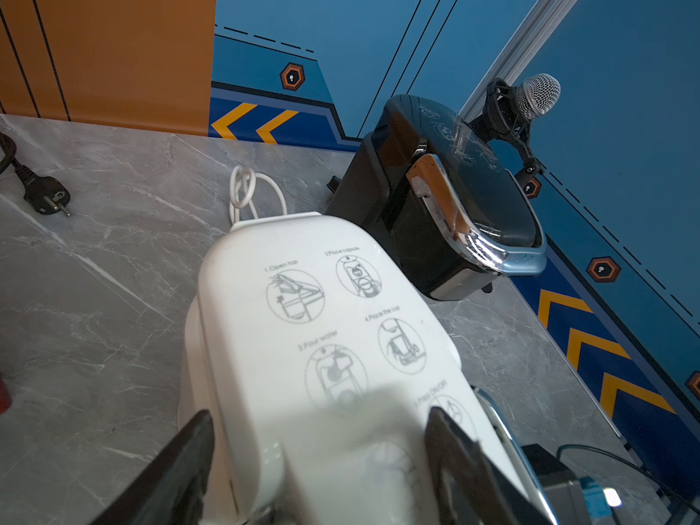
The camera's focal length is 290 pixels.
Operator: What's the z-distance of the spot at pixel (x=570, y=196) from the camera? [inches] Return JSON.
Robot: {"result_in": 24.1}
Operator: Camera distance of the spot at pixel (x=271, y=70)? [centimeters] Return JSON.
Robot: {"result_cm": 48.6}
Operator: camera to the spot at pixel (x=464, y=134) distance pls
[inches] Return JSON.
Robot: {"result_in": 11.0}
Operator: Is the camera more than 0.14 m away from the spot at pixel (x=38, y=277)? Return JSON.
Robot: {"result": true}
